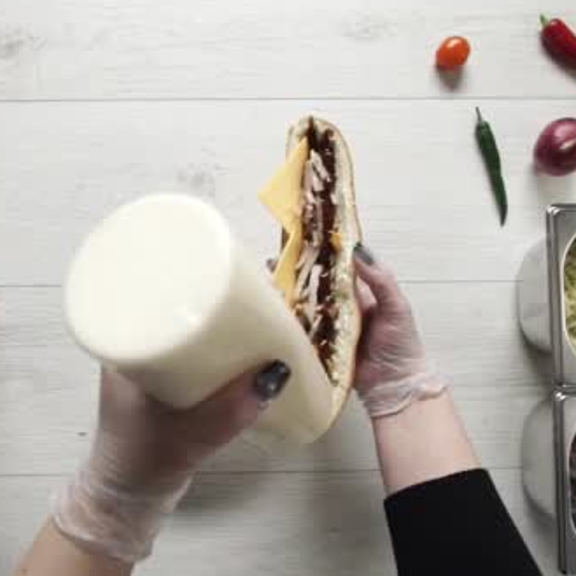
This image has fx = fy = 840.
In this picture, how far from the camera is the white plastic sauce bottle at (x=191, y=314), in cm? Answer: About 40.6 cm
Looking at the white plastic sauce bottle at (x=191, y=314), how wide is it, in cm? Answer: About 8.5 cm
Please work out how wide the transparent latex glove at (x=151, y=459) is. In cm, please. Answer: About 9.3 cm
What is the direct line distance between the sandwich held in hand at (x=319, y=244) and the white plastic sauce bottle at (x=191, y=314), in cm? Answer: About 26.6 cm
Which of the sandwich held in hand and the transparent latex glove at (x=151, y=459) is at the greater distance from the camera? Answer: The sandwich held in hand
